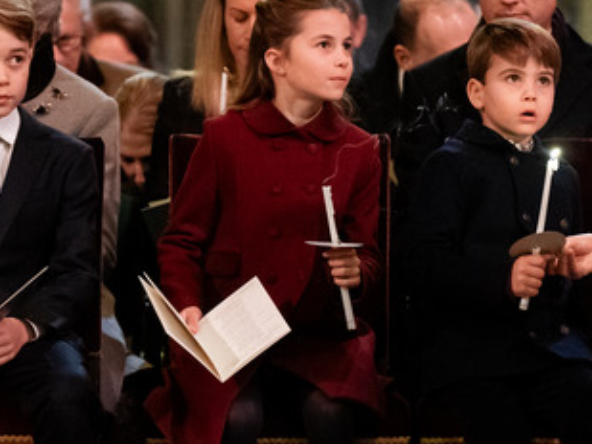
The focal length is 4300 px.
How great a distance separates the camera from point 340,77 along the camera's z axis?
30.2 feet

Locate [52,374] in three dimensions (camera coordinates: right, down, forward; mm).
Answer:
(-503, 315, 8880)

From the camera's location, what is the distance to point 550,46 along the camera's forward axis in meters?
9.13

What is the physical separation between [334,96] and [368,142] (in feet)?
0.56

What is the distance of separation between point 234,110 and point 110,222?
0.78 meters

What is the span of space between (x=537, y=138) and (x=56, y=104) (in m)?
1.29

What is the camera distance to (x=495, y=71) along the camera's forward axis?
29.8 feet

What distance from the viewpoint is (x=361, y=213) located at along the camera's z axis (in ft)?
30.4

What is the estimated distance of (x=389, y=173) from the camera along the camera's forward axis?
9.93m

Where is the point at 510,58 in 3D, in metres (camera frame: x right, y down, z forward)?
(0.45, -0.34, 9.03)

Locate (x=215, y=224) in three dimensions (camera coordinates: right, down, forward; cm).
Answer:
(-17, 1, 932)

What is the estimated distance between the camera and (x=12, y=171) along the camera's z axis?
9.29m

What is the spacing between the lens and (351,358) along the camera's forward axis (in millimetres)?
8953

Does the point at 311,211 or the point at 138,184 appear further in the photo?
the point at 138,184

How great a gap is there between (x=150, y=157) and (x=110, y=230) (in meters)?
1.23

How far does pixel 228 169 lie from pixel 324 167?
206 millimetres

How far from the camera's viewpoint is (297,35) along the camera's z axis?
9212mm

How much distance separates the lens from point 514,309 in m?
8.90

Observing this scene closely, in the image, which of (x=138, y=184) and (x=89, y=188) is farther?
(x=138, y=184)

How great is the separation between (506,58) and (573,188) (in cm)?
39
